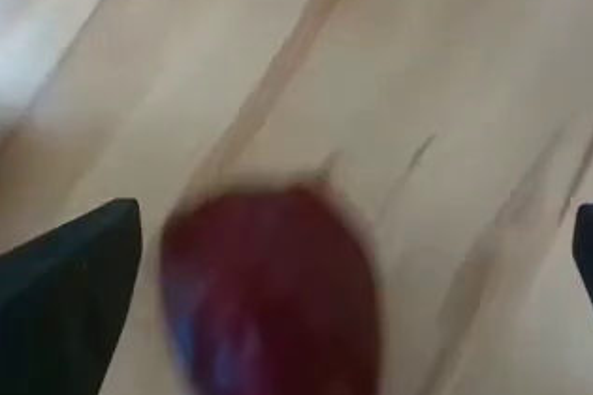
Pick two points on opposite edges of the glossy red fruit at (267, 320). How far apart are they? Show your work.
Actual span ≈ 6.1 cm
Edges: (171, 331), (379, 308)
Apparent span = sqrt((379 - 171)^2 + (331 - 308)^2) = 209 px
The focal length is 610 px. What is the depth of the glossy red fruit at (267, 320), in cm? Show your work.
Depth = focal length * actual span / apparent span = 610 * 6.1 / 209 = 17.8 cm
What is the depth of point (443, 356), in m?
0.20
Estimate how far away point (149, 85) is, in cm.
27.2
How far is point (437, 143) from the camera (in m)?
0.23
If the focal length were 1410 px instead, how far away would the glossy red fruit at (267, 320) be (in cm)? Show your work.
Depth = focal length * actual span / apparent span = 1410 * 6.1 / 209 = 41.2 cm
